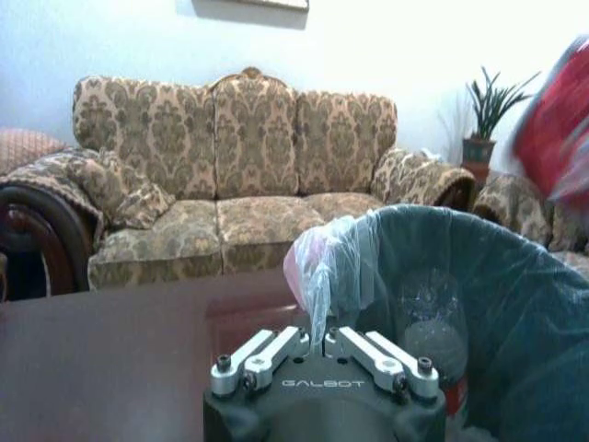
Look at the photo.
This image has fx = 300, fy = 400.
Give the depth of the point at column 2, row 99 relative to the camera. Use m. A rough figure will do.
1.72 m

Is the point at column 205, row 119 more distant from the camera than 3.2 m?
no

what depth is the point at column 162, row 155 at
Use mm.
1708 mm

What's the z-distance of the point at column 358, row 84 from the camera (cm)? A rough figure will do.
234 cm

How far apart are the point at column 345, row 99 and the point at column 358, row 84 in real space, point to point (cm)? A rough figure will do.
39 cm

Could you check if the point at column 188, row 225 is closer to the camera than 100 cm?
no

